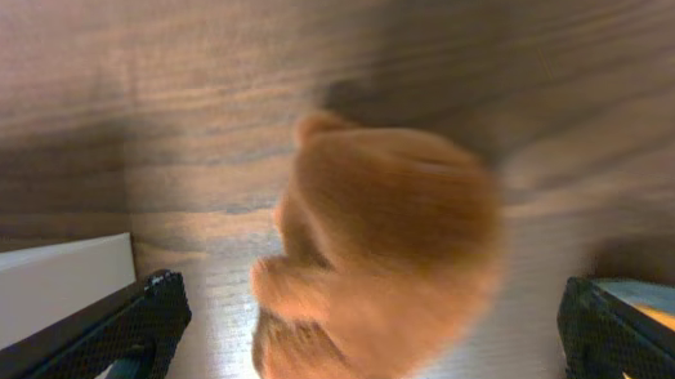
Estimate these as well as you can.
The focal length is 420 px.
measured fingertip distance to the brown plush toy (cm) ... 3.4
